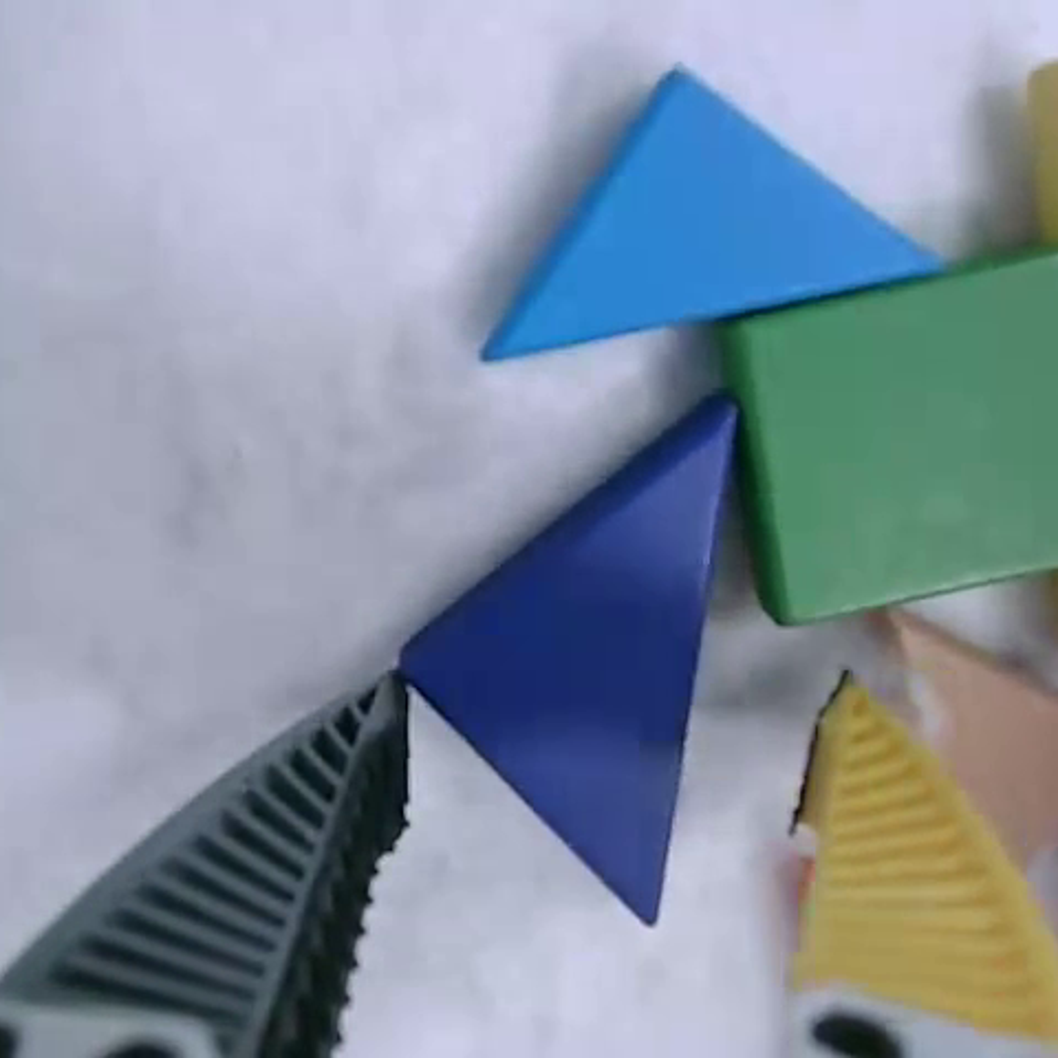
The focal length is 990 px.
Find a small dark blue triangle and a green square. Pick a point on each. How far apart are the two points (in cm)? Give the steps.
Small dark blue triangle: at (558, 666), depth ≈ 11.2 cm
Green square: at (911, 408), depth ≈ 10.7 cm
Gap in the image plane ≈ 4.7 cm
Depth gap = 11.2 - 10.7 = 0.5 cm
Distance = √(gap in the image plane² + depth gap²) = √(4.7² + 0.5²) = 4.7 cm
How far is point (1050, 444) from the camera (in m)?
0.11
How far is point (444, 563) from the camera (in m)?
0.12
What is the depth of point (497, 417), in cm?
11.6
